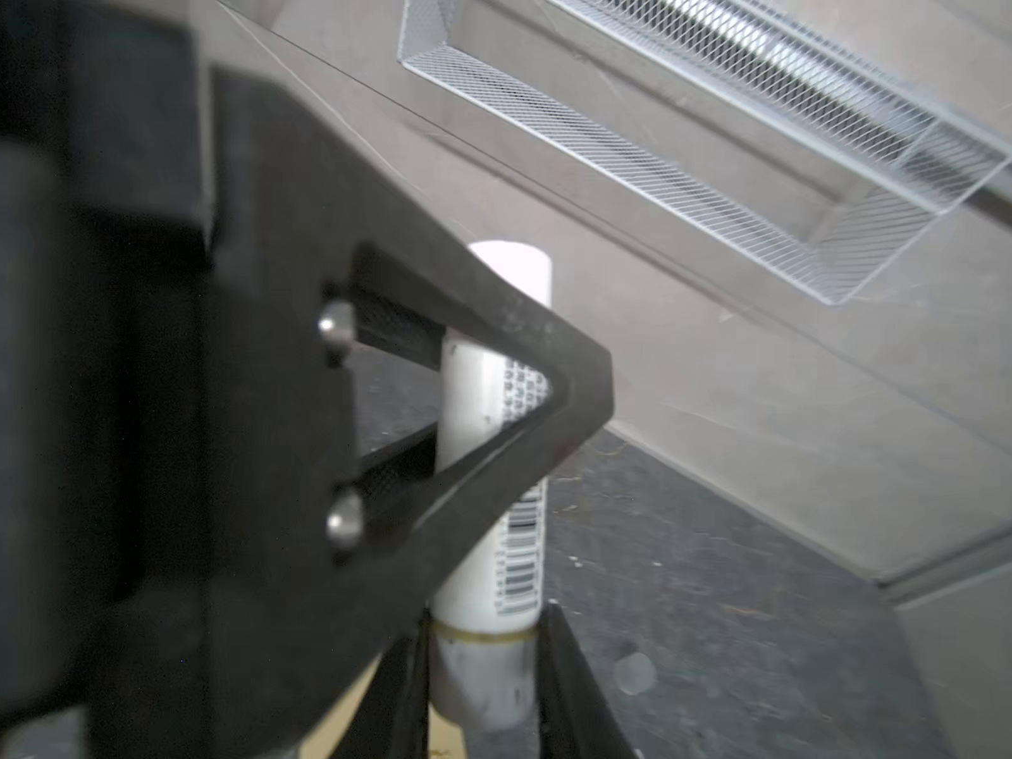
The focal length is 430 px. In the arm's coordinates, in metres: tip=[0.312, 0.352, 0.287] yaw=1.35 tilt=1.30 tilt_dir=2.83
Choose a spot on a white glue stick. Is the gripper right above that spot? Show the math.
White glue stick: at (486, 604)
Spot straight below the gripper: (482, 622)
Gap right in the picture ≈ -0.004 m
Gap up in the picture ≈ -0.002 m
Picture right, in the arm's axes = (cos(yaw), sin(yaw)) = (cos(1.35), sin(1.35)) = (0.219, 0.976)
Picture up, in the arm's axes = (-sin(yaw), cos(yaw)) = (-0.976, 0.219)
Move = gap right * picture right + gap up * picture up = -0.004 * (0.219, 0.976) + (-0.002) * (-0.976, 0.219) = (0.001, -0.004) m
New position = tip + move = (0.312, 0.352) + (0.001, -0.004) = (0.313, 0.348) m
Distance to move = sqrt(0.001^2 + (-0.004)^2) = 0.004 m
Lined up (within 0.02 m)? 0.004 < 0.02, so yes
